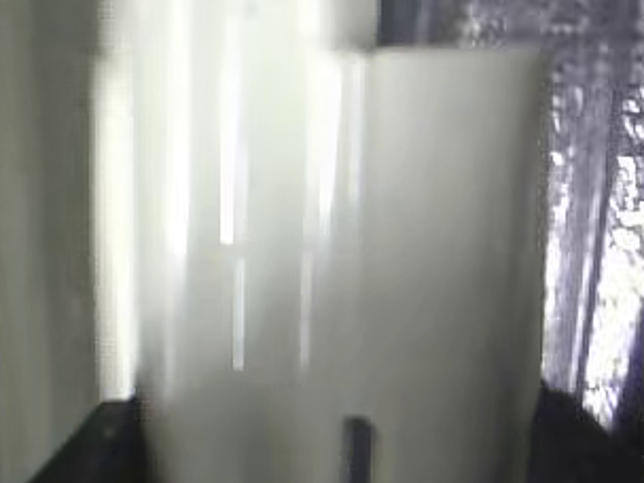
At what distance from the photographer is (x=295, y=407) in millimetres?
90

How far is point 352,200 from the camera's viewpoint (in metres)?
0.084

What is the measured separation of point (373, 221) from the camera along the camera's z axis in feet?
0.275

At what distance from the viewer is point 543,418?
0.350 feet

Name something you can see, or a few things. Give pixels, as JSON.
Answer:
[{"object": "lunch box", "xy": [293, 371]}]

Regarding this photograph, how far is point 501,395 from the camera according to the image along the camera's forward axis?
91mm

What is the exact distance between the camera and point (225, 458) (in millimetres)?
95

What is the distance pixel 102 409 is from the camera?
11.1cm

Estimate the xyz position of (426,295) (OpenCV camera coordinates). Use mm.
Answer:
(9, 4, 85)

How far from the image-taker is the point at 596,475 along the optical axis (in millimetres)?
95

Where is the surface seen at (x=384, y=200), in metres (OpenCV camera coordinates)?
(0.005, -0.003, 0.083)
